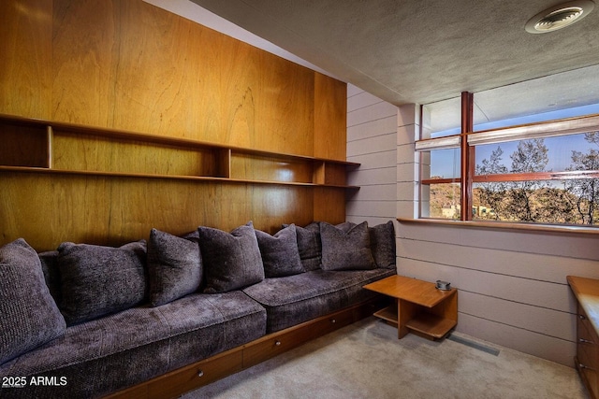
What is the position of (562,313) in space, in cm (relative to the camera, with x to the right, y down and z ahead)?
(190, 83, 193)

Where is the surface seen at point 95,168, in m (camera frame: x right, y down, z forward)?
(-1.57, -0.24, 2.06)

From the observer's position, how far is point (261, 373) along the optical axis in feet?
5.97

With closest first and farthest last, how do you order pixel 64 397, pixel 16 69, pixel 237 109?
1. pixel 64 397
2. pixel 16 69
3. pixel 237 109

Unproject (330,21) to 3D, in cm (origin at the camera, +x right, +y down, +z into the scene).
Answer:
(18, -101, 151)

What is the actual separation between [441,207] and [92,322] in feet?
10.0

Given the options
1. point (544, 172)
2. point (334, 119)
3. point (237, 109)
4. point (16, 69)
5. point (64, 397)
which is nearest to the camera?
point (64, 397)

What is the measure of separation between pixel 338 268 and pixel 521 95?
2.29 m

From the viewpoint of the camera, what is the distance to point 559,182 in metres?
2.11

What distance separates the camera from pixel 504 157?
237 centimetres

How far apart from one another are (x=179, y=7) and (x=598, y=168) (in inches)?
142

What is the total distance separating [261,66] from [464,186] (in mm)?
2418

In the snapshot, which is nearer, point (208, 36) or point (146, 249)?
point (146, 249)

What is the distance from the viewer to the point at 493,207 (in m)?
2.45

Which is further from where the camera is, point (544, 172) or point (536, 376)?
point (544, 172)

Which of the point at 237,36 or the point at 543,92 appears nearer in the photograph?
the point at 543,92

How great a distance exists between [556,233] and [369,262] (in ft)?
4.95

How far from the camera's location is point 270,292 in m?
2.16

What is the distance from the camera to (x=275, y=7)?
4.59 ft

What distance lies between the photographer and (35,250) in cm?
173

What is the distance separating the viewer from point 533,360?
78.0 inches

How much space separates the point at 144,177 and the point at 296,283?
1.58 meters

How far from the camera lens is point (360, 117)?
3502 mm
